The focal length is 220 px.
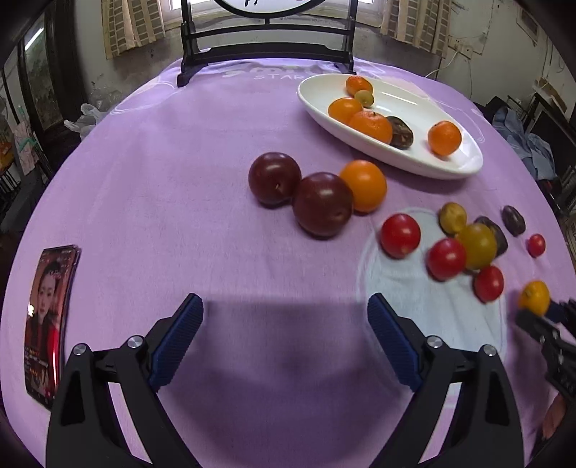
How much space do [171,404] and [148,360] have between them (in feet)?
0.201

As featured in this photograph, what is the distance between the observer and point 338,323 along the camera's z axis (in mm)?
120

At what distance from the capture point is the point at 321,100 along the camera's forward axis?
0.252 m

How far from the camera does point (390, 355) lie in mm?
80

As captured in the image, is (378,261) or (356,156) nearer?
(378,261)

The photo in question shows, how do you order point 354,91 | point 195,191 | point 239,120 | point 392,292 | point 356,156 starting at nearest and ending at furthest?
1. point 392,292
2. point 195,191
3. point 356,156
4. point 239,120
5. point 354,91

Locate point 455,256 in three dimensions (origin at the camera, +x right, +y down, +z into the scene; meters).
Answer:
(0.118, 0.013, 0.119)

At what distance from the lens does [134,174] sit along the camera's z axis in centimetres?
18.2

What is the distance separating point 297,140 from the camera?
0.212m

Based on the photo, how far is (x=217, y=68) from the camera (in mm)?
375

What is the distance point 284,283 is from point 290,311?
18 mm

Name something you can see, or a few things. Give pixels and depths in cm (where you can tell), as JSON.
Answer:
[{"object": "orange", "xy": [364, 185], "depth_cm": 14.5}, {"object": "phone", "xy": [47, 324]}, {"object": "black framed stand", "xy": [266, 54], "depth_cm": 34.7}]

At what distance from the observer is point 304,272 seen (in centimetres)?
13.8

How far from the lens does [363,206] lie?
153mm

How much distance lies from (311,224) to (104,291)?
0.525 ft

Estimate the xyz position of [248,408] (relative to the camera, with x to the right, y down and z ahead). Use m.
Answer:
(-0.020, 0.093, 0.093)

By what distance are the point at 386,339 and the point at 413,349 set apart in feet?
0.071

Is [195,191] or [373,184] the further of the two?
[195,191]
